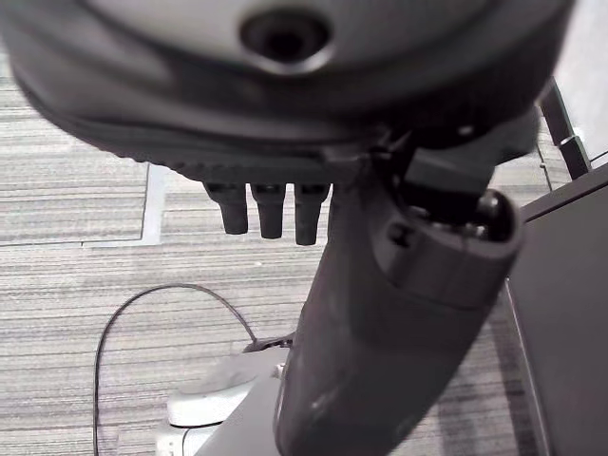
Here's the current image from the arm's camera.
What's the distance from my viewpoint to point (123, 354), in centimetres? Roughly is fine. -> 55 cm
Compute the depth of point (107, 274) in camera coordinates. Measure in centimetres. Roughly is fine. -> 58 cm
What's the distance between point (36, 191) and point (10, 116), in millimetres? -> 216 mm
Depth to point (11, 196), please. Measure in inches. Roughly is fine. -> 24 in
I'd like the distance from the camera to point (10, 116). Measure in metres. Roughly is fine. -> 0.65 m
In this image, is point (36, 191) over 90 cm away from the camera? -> no
